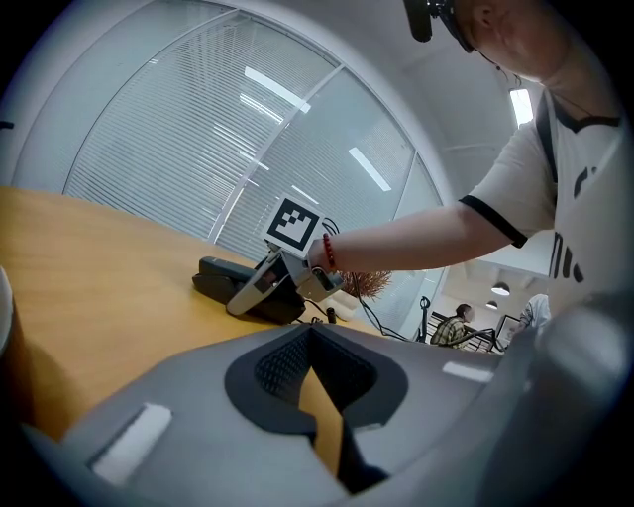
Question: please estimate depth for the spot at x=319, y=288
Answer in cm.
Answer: 22.8 cm.

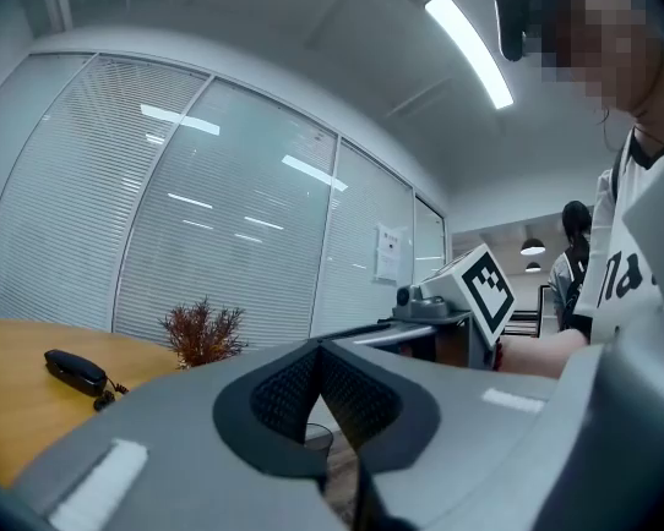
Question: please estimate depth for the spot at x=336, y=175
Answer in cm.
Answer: 131.2 cm.

